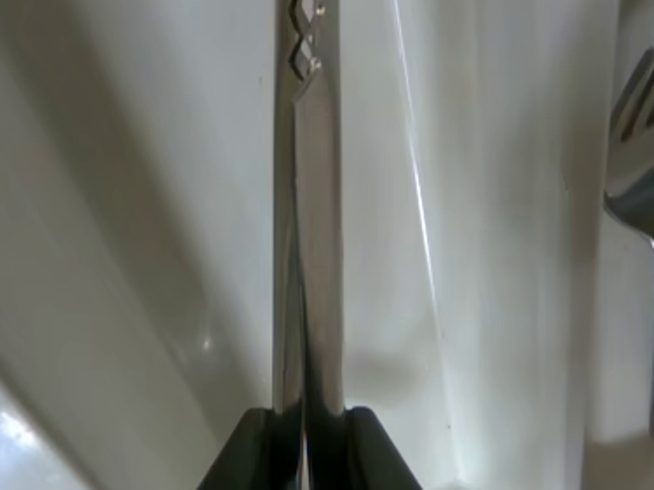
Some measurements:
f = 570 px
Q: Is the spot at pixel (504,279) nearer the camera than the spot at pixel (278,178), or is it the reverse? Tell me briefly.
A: Going with the spot at pixel (278,178).
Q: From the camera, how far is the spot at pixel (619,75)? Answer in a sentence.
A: Its depth is about 13.1 cm.
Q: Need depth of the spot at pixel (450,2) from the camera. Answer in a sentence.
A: I'd say 11.8 cm.
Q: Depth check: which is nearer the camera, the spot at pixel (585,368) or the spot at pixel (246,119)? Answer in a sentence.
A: The spot at pixel (246,119) is nearer the lens.
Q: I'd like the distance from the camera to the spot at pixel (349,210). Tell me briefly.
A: Roughly 13.9 cm from the viewpoint.
